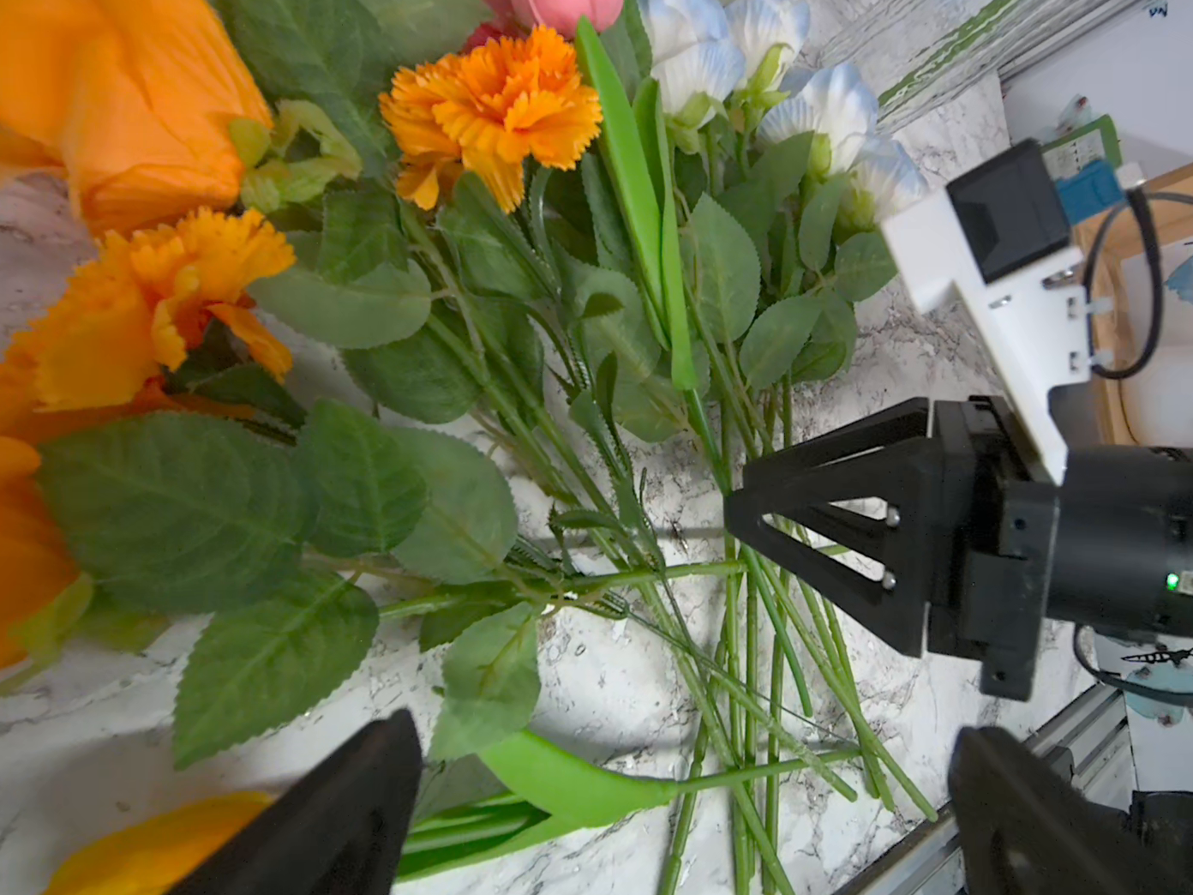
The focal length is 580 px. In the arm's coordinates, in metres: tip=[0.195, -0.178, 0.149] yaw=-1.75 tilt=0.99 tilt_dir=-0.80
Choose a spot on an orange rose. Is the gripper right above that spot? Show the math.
Orange rose: pixel (94, 55)
Spot straight below the gripper: (468, 692)
Error right in the image ≈ -0.100 m
Error up in the image ≈ 0.132 m
Image right, in the arm's axes = (cos(yaw), sin(yaw)) = (cos(-1.75), sin(-1.75)) = (-0.178, -0.984)
Image up, in the arm's axes = (-sin(yaw), cos(yaw)) = (0.984, -0.178)
Move = error right · image right + error up · image up = -0.100 · (-0.178, -0.984) + 0.132 · (0.984, -0.178) = (0.148, 0.075) m
Goal = tip + move = (0.195, -0.178) + (0.148, 0.075) = (0.343, -0.103) m
Length of the move = √(0.148² + 0.075²) = 0.166 m
Lined up (within 0.02 m)? 0.166 ≥ 0.02, so no
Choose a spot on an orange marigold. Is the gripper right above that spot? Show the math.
Orange marigold: pixel (500, 105)
Spot straight below the gripper: (468, 692)
Error right in the image ≈ -0.020 m, after correcting for the viewing angle (in raw pixels, the point is right of the landing spot)
Error up in the image ≈ 0.150 m
Image right, in the arm's axes = (cos(yaw), sin(yaw)) = (cos(-1.75), sin(-1.75)) = (-0.178, -0.984)
Image up, in the arm's axes = (-sin(yaw), cos(yaw)) = (0.984, -0.178)
Move = error right · image right + error up · image up = -0.020 · (-0.178, -0.984) + 0.150 · (0.984, -0.178) = (0.151, -0.007) m
Goal = tip + move = (0.195, -0.178) + (0.151, -0.007) = (0.346, -0.185) m
Length of the move = √(0.151² + (-0.007)²) = 0.151 m
Lined up (within 0.02 m)? 0.151 ≥ 0.02, so no
